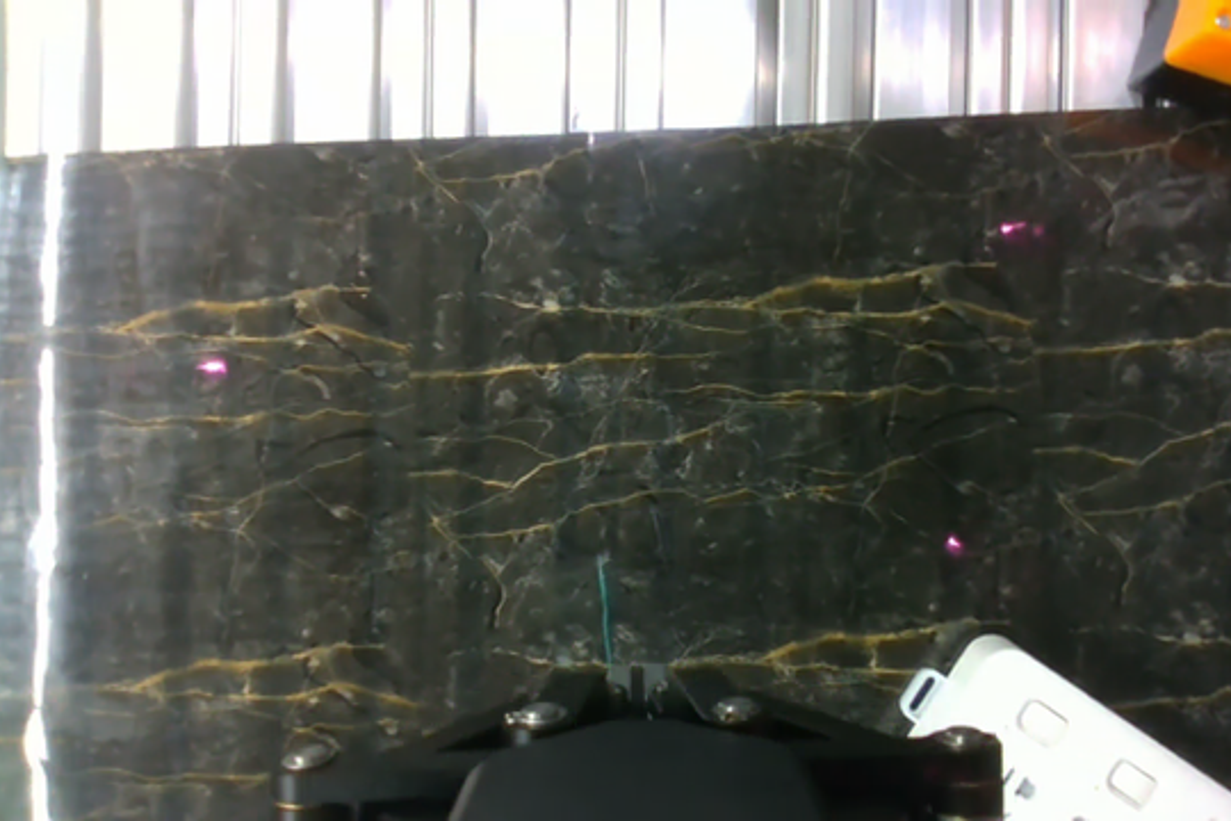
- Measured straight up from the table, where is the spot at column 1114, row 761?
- About 2.5 centimetres.
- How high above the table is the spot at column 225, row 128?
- About 0.0 centimetres.
